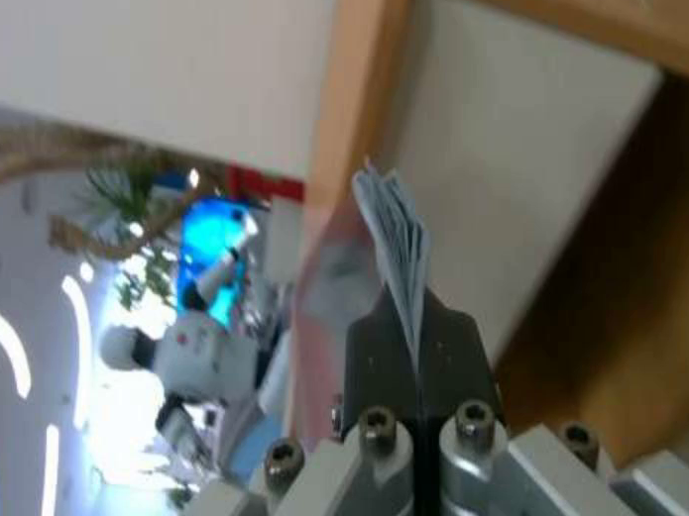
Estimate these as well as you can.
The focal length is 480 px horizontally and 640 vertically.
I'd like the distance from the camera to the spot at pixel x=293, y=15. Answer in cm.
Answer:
61.9 centimeters.
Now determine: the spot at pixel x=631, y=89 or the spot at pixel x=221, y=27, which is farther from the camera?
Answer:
The spot at pixel x=221, y=27.
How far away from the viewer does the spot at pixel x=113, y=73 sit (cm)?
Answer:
67.1 centimeters.
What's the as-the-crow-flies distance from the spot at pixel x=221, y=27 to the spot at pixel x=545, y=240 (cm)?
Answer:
46.6 centimeters.
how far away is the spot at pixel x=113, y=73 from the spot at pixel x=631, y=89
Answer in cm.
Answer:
63.2 centimeters.
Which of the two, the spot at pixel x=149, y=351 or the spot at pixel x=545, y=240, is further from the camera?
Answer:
The spot at pixel x=149, y=351.
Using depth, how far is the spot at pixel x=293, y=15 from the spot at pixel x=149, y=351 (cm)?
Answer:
164.3 centimeters.
